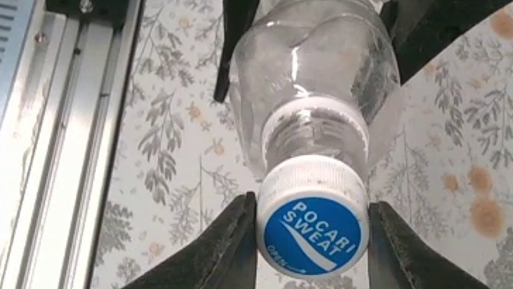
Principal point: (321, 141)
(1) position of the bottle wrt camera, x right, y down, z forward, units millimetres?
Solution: (-1, -13, 166)
